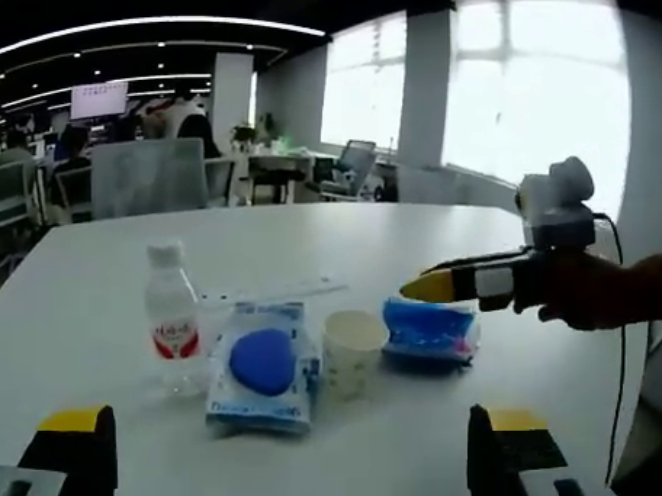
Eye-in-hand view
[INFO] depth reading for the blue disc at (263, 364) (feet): 1.1
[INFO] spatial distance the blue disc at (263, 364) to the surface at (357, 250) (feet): 1.4
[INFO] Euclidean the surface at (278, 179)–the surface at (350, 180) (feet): 2.5
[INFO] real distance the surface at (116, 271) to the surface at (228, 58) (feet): 18.0
